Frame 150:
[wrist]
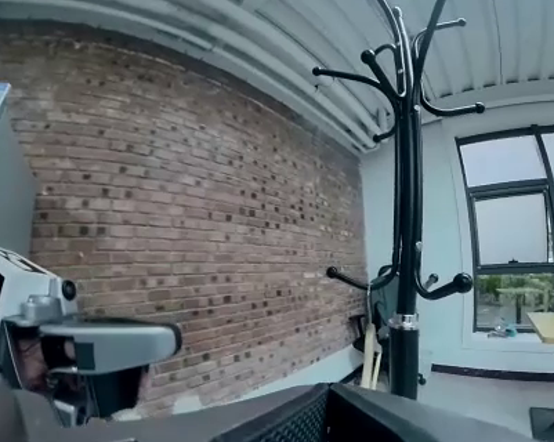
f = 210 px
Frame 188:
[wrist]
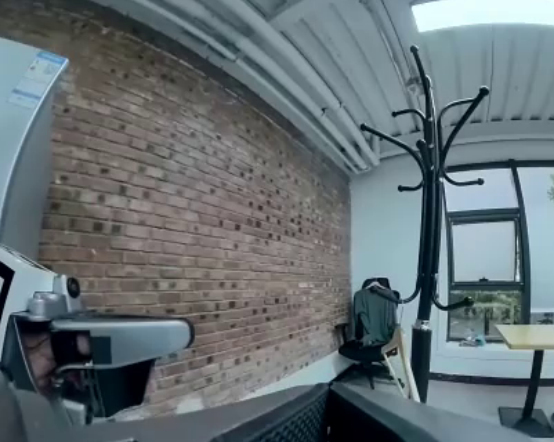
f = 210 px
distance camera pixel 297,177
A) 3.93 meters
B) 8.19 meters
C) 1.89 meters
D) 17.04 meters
C) 1.89 meters
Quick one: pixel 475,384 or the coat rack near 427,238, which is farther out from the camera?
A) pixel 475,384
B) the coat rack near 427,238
A) pixel 475,384
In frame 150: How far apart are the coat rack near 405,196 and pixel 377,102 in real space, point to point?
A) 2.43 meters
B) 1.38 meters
A) 2.43 meters
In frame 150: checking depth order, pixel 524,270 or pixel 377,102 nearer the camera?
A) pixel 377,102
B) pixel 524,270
B) pixel 524,270
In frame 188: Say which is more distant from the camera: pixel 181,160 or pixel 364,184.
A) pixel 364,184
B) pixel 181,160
A) pixel 364,184
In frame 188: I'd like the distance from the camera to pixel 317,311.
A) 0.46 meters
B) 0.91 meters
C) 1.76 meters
C) 1.76 meters
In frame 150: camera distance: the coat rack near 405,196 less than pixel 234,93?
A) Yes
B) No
A) Yes
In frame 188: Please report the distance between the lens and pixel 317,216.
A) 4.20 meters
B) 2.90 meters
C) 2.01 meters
C) 2.01 meters
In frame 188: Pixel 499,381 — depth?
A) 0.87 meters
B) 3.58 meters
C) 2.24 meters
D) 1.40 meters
A) 0.87 meters
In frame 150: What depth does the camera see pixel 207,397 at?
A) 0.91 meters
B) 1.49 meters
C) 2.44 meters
A) 0.91 meters
